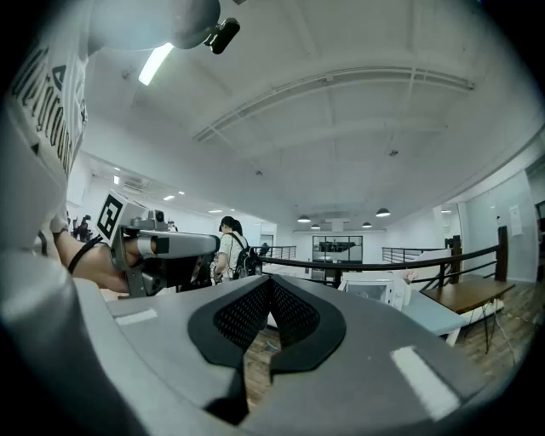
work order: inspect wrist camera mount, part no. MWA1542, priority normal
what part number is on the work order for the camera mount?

MWA1542

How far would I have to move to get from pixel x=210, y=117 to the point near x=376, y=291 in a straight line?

3.35 m

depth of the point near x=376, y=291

0.70 m

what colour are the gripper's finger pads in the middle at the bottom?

the finger pads are black.

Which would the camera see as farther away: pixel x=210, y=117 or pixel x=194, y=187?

pixel x=194, y=187

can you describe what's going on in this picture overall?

it's a wide fisheye view of a big, bright indoor space with a high ceiling, seen from behind a gripper. someone wearing a backpack stands off in the middle distance, and there are railings and tables on the right. part of another person's arm and some equipment show up close on the left.

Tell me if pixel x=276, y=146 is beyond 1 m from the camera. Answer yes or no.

yes

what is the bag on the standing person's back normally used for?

carrying personal belongings

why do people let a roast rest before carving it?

so it keeps its juices

